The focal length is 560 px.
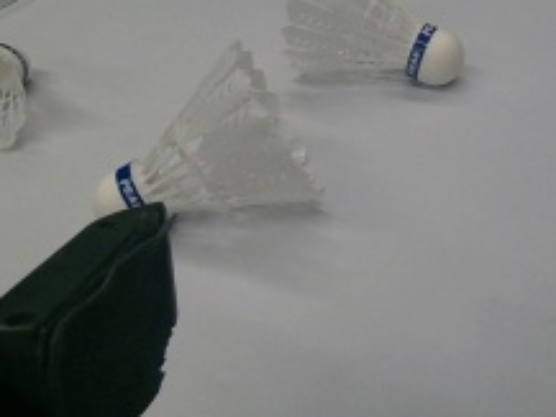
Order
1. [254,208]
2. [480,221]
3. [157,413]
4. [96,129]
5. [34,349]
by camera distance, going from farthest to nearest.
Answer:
1. [96,129]
2. [254,208]
3. [480,221]
4. [157,413]
5. [34,349]

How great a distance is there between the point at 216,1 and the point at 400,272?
0.27 meters

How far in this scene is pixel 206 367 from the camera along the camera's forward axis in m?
0.17

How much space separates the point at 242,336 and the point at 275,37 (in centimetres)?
20.2

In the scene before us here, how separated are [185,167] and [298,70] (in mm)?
119

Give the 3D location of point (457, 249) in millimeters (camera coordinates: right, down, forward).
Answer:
(61, 14, 184)

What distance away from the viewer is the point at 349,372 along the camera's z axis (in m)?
0.16

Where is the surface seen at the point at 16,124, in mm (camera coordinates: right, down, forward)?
(-124, -41, 287)

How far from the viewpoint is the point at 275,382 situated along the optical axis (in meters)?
0.16

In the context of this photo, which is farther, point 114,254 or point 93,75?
point 93,75

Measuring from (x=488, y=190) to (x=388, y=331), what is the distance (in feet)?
0.23

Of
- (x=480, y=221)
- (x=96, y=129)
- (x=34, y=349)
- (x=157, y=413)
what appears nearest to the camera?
(x=34, y=349)

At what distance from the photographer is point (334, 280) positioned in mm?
186

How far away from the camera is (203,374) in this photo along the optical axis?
0.17 metres

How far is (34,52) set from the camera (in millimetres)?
362

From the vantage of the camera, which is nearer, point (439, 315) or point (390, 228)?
point (439, 315)

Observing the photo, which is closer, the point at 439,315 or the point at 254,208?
the point at 439,315

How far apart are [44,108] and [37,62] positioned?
0.199ft

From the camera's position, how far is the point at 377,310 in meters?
0.17

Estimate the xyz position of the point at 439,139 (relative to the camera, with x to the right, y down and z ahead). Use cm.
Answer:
(6.8, -2.9, 22.8)

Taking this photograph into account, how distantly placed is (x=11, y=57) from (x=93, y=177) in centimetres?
8.4

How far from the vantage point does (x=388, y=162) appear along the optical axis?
22.4cm

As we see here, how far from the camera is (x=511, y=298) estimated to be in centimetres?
16.6
